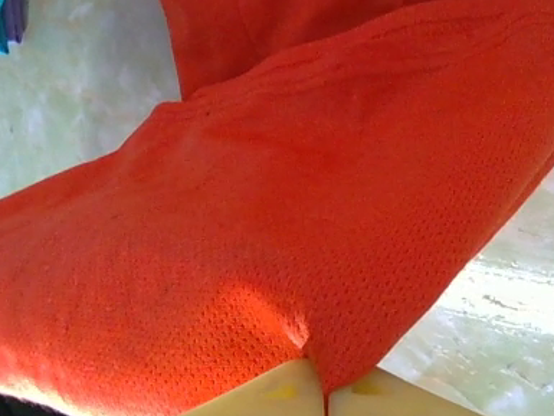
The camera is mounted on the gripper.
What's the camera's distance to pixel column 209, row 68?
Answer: 319 millimetres
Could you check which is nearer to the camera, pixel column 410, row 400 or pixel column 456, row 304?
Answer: pixel column 410, row 400
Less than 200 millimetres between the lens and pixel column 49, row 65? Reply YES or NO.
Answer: NO
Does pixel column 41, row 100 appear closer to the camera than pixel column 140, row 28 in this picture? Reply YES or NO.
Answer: NO
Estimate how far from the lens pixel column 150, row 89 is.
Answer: 370 millimetres
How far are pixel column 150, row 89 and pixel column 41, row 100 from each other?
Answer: 130 millimetres
